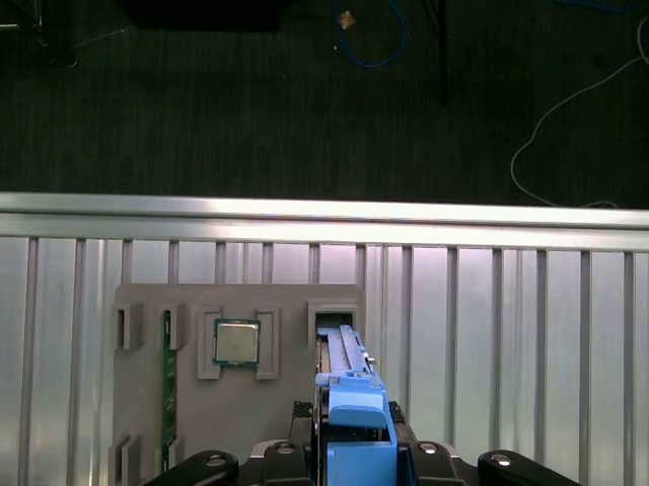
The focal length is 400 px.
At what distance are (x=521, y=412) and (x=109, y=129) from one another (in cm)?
123.1

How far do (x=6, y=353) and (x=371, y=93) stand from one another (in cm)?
108.1

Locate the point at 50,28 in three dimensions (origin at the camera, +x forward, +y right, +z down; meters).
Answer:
(1.150, -0.795, -0.635)

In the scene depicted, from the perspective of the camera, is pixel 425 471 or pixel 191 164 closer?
pixel 425 471

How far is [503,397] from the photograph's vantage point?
0.344 metres

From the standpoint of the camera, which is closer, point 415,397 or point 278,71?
point 415,397

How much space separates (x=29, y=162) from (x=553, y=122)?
1.545 metres

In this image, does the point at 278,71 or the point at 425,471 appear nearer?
the point at 425,471

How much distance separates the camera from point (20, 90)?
3.760 ft

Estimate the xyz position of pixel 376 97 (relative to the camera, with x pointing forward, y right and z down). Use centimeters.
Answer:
(117.5, 15.3, -44.1)

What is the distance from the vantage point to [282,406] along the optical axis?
328 mm

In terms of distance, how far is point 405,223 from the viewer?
1.141 feet

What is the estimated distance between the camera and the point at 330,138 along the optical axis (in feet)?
3.828

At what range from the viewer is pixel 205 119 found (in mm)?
1157

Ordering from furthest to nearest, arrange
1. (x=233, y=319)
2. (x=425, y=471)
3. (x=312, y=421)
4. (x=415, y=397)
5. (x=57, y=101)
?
(x=57, y=101) → (x=415, y=397) → (x=233, y=319) → (x=312, y=421) → (x=425, y=471)

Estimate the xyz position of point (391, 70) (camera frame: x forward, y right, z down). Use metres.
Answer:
(1.180, 0.199, -0.524)

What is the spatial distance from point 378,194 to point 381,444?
3.535 ft

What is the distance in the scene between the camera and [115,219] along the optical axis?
339mm

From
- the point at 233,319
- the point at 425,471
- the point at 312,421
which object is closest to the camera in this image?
the point at 425,471

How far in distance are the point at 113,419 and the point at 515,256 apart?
1.207ft

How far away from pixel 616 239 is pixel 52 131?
1.354m

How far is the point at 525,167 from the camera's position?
1188 millimetres

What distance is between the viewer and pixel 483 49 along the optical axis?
119.5cm
